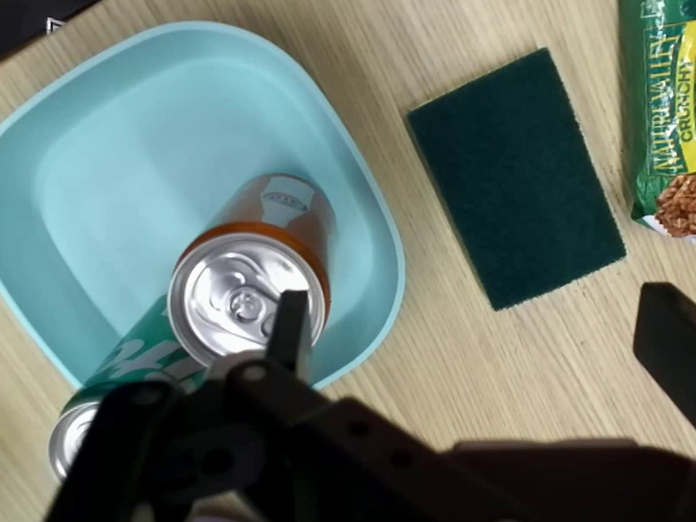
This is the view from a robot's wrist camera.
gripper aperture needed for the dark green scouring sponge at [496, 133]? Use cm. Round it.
7 cm.
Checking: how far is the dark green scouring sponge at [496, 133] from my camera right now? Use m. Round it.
0.28 m.
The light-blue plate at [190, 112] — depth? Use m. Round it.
0.30 m.
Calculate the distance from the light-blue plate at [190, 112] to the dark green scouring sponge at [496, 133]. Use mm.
148 mm.
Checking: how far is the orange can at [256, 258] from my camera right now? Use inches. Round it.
8 in.
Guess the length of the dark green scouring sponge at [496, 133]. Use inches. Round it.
4 in.
